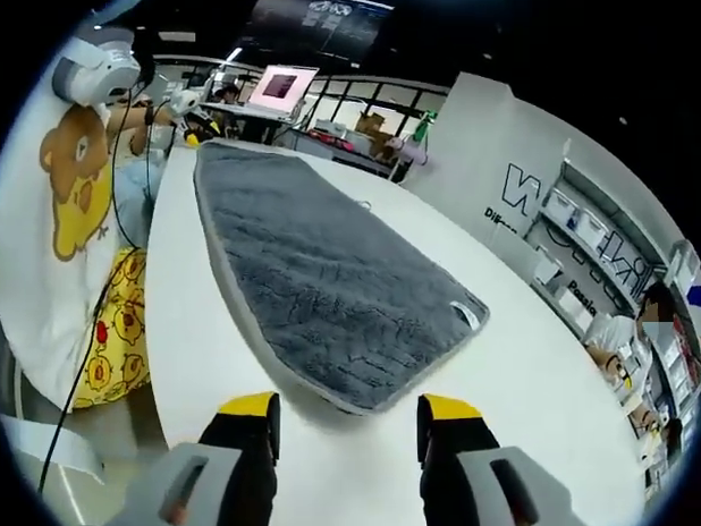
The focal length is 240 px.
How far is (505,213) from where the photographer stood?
2.266 meters

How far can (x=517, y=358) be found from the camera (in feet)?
0.903

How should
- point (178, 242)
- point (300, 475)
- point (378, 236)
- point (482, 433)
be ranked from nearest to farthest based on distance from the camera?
point (482, 433) → point (300, 475) → point (178, 242) → point (378, 236)

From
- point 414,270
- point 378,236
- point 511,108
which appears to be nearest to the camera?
point 414,270

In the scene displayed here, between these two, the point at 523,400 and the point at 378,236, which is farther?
the point at 378,236

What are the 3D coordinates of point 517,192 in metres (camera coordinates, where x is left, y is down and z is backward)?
(-1.859, -0.836, -2.126)

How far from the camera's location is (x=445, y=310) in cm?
27.3

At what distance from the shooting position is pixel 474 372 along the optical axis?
212mm

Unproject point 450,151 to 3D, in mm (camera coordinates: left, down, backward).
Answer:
(-1210, -1384, -2517)

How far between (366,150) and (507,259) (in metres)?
2.231

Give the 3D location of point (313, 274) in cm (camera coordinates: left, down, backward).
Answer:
(3.4, 1.1, -21.8)

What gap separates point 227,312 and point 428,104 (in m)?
4.376

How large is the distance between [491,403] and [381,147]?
3.150 meters

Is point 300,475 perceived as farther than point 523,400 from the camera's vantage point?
No

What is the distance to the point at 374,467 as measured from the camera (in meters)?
0.100

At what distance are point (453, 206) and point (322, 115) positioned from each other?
14.233ft

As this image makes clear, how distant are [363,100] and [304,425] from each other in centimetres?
553.4

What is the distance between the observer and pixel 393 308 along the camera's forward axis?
223mm

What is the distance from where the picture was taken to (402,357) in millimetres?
175

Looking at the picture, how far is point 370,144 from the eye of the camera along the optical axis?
9.298 feet

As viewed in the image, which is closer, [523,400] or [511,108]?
[523,400]

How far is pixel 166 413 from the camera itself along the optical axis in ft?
0.254

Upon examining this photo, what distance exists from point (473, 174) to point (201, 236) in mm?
2917
